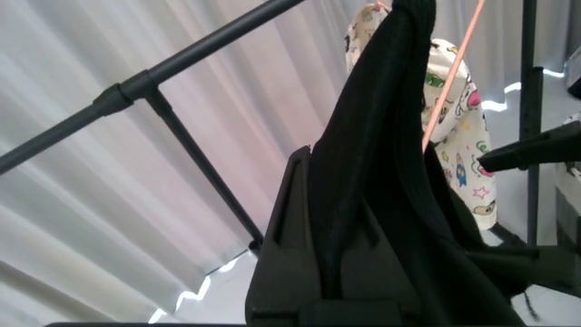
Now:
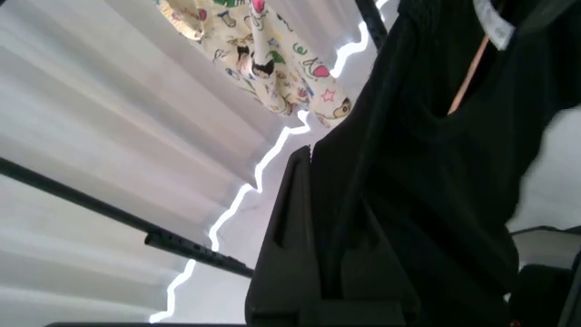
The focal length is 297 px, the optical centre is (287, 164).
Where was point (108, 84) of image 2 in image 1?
[249, 87]
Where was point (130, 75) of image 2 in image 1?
[268, 86]
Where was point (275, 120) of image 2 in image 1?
hidden
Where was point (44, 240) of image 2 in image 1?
[144, 195]
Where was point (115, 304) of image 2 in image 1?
[165, 272]
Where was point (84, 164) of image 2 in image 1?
[200, 146]
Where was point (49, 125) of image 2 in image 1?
[191, 105]
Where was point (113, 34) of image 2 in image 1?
[272, 50]
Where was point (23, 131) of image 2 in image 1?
[172, 103]
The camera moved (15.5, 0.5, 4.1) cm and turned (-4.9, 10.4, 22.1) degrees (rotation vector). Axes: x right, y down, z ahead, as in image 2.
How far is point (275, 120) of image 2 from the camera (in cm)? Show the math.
Match in image 1: hidden, so can't triangulate
Depth ≈ 155.5 cm
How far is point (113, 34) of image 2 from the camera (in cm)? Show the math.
Match in image 1: (272, 50)
Lens distortion: small
Corrected for the turn = (272, 50) rotated by (4.9, -10.4, -22.1) degrees = (166, 41)
Disparity in x = 166 - 113 = 53 px
Pixels from centre = 166 - 287 = -121 px
Depth = (focal length × move right - pixels from centre × move ahead) / disparity = (297 × 15.5 - (-121) × 4.1) / 53 = (4603.5 - (-496.1)) / 53 = 5099.6 / 53 = 96.2 cm
